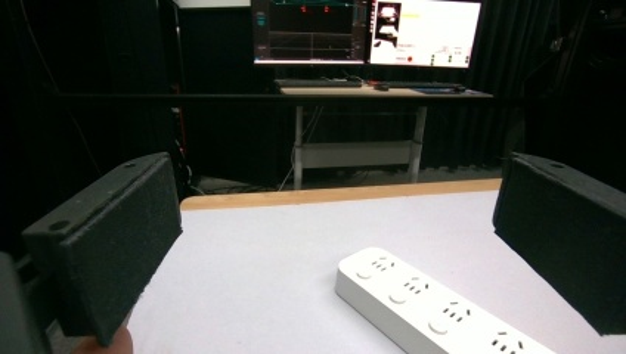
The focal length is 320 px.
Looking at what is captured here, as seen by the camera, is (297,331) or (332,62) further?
(332,62)

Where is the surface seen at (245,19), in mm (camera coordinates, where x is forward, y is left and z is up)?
(1932, 408, 954)

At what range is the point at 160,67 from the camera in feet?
4.77

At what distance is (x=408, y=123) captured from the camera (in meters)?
2.46

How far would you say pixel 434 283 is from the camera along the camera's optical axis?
32.3 cm

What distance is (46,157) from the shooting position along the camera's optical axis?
1138 millimetres

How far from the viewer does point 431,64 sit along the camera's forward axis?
1910mm

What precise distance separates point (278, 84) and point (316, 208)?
47.49 inches

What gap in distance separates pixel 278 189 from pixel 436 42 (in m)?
1.38

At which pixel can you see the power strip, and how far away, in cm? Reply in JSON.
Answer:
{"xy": [436, 310], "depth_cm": 28.8}

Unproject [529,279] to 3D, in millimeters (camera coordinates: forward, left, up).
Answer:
(379, -258, -122)

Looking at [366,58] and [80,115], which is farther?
[366,58]

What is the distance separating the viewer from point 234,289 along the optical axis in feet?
1.14

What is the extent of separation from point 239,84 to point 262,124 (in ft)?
0.96

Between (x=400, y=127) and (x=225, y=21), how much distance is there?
143.8 cm

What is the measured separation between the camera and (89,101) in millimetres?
1136

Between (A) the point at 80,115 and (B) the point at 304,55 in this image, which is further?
(B) the point at 304,55

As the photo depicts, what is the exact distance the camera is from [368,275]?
0.33 metres
